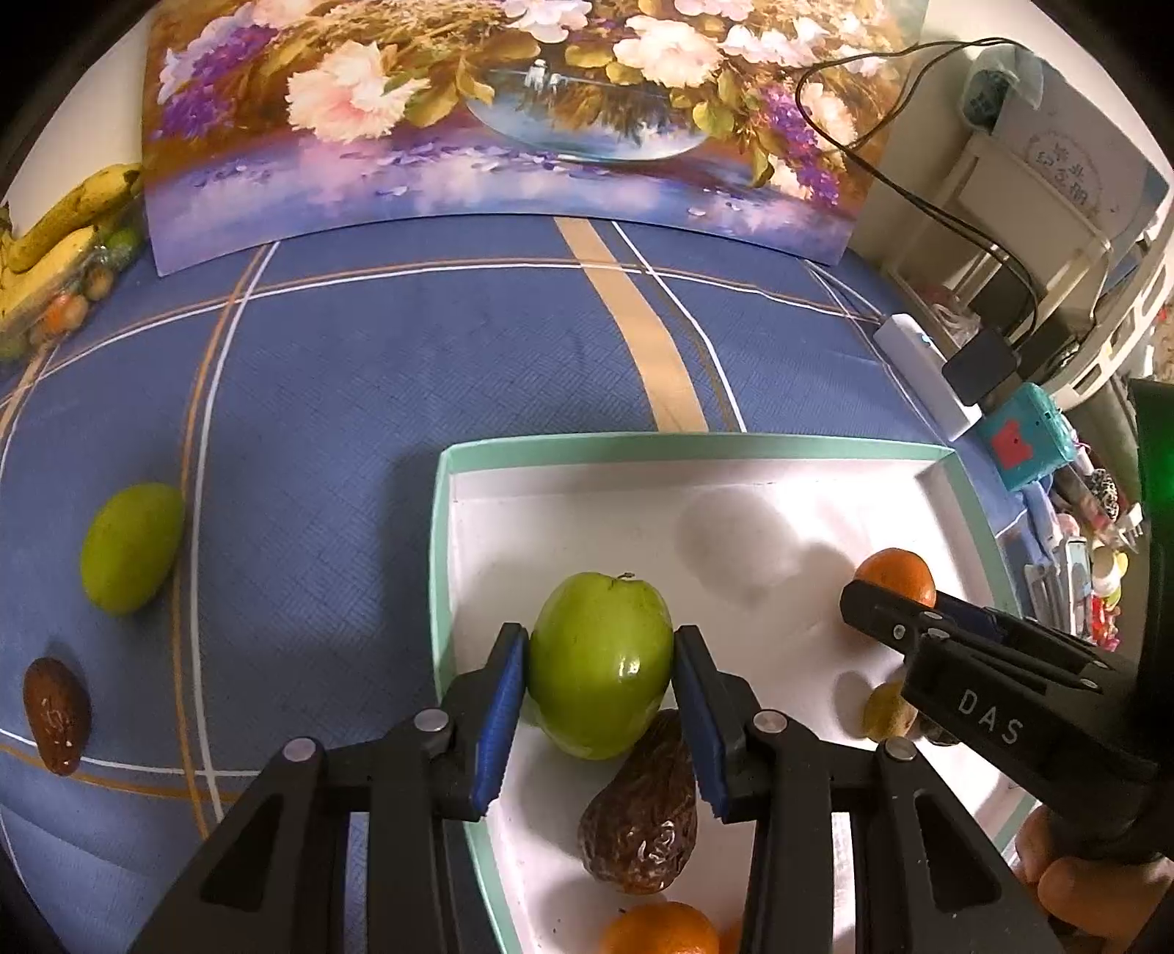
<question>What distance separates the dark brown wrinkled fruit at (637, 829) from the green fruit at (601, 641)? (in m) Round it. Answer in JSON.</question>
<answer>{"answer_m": 0.05}</answer>
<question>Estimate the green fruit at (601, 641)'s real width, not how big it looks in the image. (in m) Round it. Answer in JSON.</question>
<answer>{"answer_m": 0.04}</answer>
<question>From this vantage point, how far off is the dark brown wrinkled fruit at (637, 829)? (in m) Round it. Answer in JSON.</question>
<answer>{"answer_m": 0.09}</answer>
